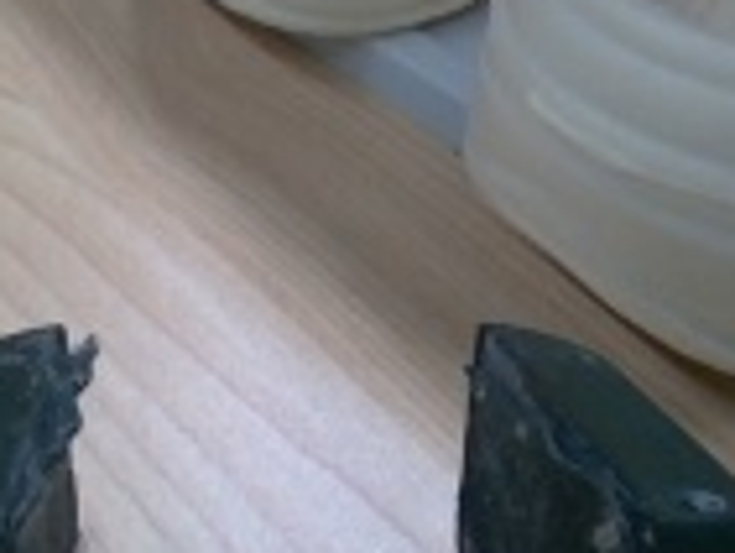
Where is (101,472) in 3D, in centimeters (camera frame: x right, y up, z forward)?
(-4.4, -3.2, 18.0)

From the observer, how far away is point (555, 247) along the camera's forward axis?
17.1 cm

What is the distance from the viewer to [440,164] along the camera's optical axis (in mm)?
223

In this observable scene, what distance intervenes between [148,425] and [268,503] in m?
0.025

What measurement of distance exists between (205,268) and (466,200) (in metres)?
0.050

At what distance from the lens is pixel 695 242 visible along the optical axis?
0.153 meters

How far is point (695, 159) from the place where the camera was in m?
0.147

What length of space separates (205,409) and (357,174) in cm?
5.9

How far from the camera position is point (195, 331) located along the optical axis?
0.650 feet

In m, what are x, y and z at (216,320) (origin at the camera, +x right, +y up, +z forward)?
(-0.027, -0.008, 0.200)

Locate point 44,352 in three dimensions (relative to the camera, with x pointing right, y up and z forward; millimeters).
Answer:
(-28, -7, 96)

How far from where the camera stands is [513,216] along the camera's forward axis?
0.175 metres

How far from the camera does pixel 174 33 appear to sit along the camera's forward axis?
25.0 cm

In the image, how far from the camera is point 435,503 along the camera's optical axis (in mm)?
177

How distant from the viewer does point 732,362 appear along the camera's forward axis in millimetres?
167
